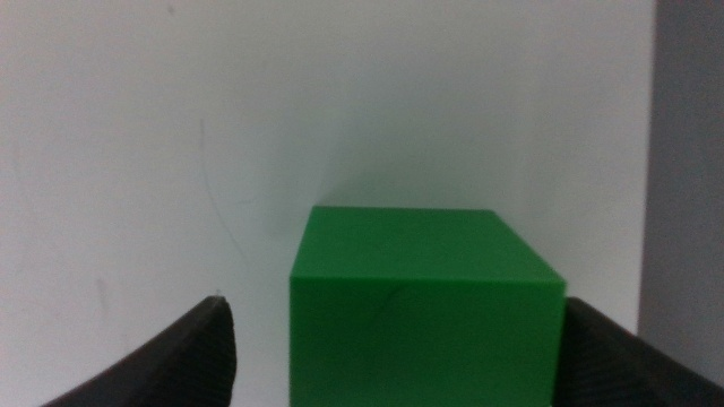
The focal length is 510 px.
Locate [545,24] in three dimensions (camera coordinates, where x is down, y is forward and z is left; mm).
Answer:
(-45, 128, -48)

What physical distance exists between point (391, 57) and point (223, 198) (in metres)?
0.057

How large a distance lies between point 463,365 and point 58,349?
11.6 centimetres

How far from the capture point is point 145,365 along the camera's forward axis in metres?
0.086

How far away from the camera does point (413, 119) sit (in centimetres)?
13.2

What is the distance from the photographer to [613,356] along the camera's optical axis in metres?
0.091

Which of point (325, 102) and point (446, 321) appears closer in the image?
point (446, 321)

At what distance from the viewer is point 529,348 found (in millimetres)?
97

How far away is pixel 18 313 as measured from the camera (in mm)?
144

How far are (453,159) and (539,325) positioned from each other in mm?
52

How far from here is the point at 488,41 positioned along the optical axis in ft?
0.421

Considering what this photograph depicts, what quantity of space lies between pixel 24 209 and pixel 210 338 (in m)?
0.071

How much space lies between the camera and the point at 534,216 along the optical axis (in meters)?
0.138

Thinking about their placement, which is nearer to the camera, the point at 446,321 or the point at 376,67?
the point at 446,321

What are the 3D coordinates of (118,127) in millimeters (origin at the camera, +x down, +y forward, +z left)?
(-20, 133, 61)

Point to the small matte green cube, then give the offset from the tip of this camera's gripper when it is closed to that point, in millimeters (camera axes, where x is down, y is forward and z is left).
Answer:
(424,305), offset (-14, -25, -6)

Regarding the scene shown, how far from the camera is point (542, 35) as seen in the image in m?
0.128

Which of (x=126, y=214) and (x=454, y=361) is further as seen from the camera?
(x=126, y=214)
